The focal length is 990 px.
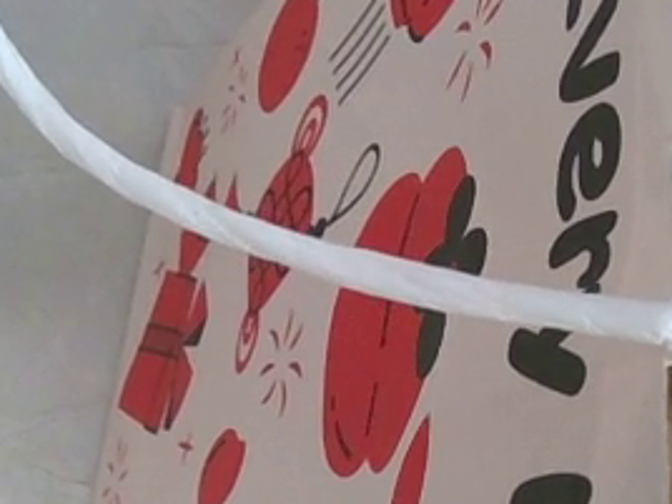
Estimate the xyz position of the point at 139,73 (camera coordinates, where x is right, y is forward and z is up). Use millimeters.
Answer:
(-72, 370, 64)

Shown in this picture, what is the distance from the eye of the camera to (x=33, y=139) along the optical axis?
345 mm

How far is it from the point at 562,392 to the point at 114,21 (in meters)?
0.31

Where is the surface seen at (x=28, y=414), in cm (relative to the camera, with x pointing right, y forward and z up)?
(-9.8, 31.4, -5.2)

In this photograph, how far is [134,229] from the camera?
0.35 m

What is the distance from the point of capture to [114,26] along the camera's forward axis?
0.37 meters

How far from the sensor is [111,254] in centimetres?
34.3

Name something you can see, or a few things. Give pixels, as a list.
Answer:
- white cord handle (61, 134)

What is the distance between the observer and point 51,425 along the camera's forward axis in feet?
1.04

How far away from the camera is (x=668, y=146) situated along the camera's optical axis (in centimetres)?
9.6

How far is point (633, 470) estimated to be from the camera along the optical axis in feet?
0.28

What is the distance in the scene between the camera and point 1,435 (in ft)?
1.01
